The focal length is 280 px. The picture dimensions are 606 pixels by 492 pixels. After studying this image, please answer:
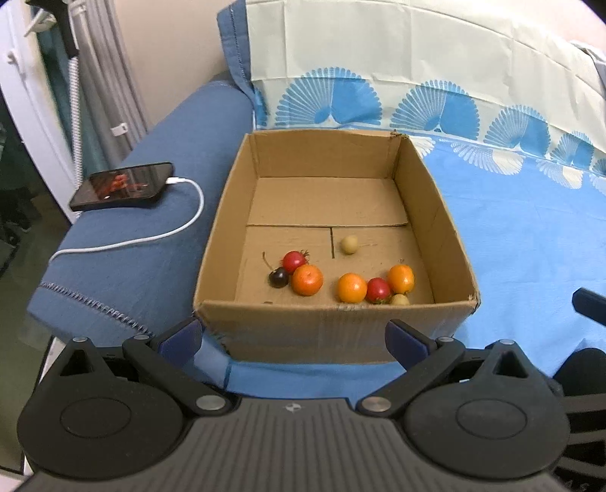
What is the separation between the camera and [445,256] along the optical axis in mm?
311

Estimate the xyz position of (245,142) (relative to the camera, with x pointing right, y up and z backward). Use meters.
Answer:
(-0.084, 0.184, -0.438)

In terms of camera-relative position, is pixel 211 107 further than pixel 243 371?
Yes

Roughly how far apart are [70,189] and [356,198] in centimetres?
100.5

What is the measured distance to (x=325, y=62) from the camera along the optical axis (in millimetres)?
564

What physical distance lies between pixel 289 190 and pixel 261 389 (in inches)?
13.23

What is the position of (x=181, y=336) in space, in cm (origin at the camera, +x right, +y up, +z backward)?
(-4.9, -3.6, -11.0)

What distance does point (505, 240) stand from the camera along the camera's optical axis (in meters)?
0.428

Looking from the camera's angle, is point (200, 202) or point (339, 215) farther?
point (339, 215)

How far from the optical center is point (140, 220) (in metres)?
0.293

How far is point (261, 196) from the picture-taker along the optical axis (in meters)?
0.490

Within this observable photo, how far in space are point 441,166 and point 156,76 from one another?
94.8 centimetres

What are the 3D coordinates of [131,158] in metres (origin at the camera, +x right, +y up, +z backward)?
(-0.270, 0.154, -0.387)

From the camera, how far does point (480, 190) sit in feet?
1.695

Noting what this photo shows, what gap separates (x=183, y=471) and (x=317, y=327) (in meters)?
0.228

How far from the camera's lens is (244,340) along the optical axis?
28.8 centimetres

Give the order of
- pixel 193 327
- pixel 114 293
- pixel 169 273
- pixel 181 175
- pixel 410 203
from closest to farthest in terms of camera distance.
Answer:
pixel 193 327, pixel 114 293, pixel 169 273, pixel 181 175, pixel 410 203

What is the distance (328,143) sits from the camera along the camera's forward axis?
467mm

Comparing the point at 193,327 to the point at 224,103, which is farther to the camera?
the point at 224,103

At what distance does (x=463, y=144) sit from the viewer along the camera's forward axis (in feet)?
2.044

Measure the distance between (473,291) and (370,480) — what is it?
25.8 cm

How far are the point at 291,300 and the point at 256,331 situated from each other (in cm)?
9.5

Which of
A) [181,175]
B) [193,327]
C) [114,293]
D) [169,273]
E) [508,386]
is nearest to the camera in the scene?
[508,386]
